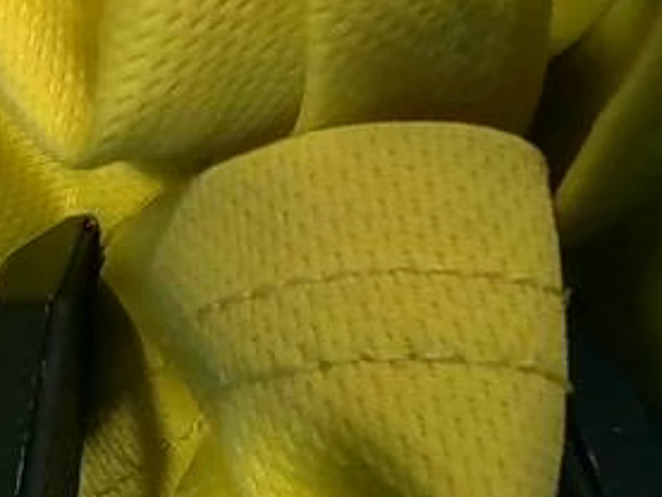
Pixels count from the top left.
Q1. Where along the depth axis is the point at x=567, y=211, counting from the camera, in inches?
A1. 3.7

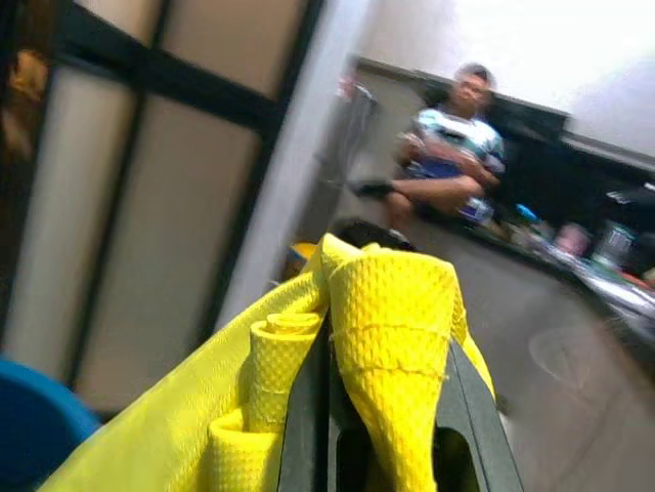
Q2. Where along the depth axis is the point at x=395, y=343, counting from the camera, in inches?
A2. 2.6

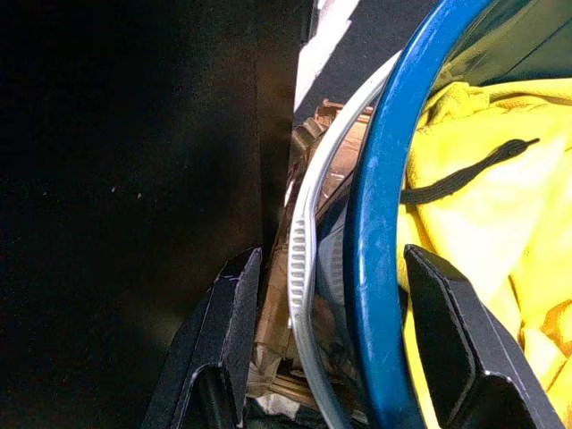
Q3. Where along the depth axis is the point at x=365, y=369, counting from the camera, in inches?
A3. 3.7

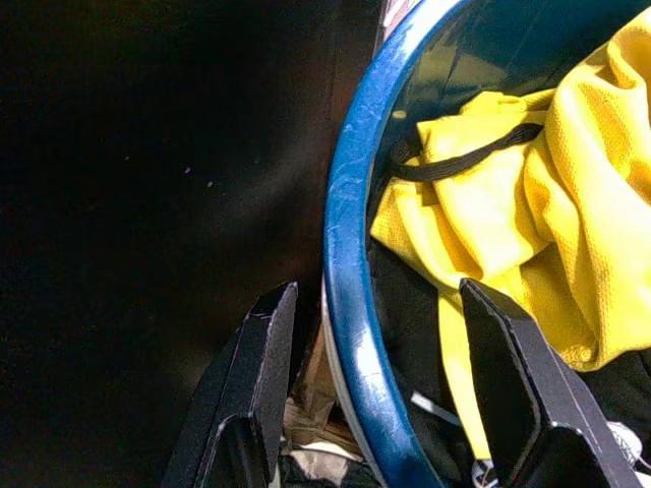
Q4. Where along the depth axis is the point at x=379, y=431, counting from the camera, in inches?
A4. 4.3

